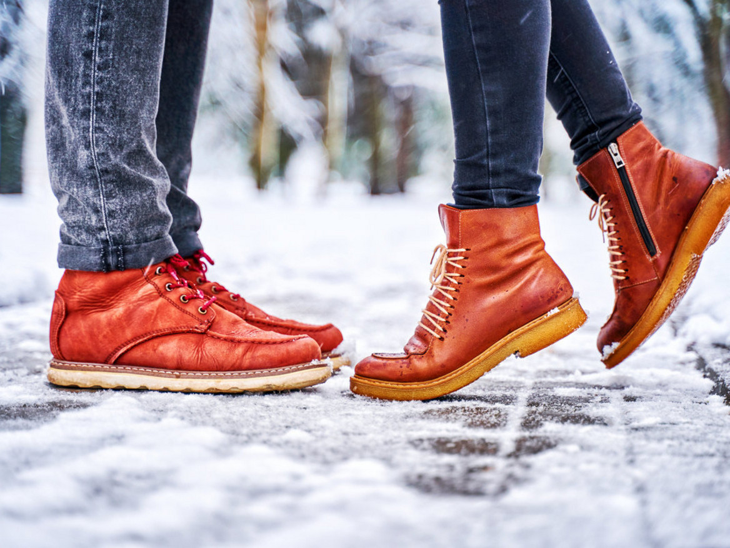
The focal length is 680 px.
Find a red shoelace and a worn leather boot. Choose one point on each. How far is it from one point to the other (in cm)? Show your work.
Red shoelace: at (185, 283), depth: about 77.7 cm
Worn leather boot: at (166, 337), depth: about 74.3 cm
Offset in the image plane: about 5.9 cm
Depth offset = 77.7 - 74.3 = 3.4 cm
Total distance = sqrt(offset in the image plane^2 + depth offset^2) = sqrt(5.9^2 + 3.4^2) = 6.8 cm
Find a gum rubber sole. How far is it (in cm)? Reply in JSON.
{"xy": [186, 377], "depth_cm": 72.8}
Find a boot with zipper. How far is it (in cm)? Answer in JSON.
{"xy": [477, 308], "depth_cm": 70.0}
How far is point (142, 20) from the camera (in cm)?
71.5
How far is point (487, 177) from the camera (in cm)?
69.1
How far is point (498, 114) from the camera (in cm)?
67.7
